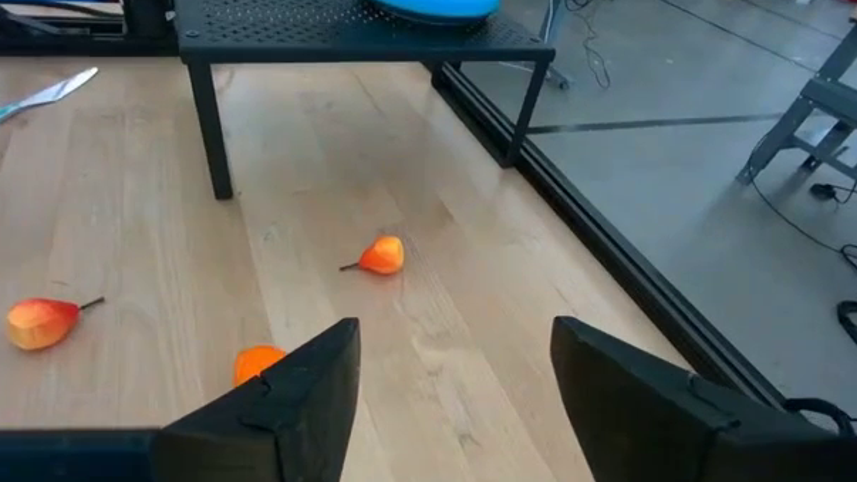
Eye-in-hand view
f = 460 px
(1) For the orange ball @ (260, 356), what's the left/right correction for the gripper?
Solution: left 10.0 centimetres
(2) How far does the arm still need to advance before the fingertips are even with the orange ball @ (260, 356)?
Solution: 13.8 centimetres
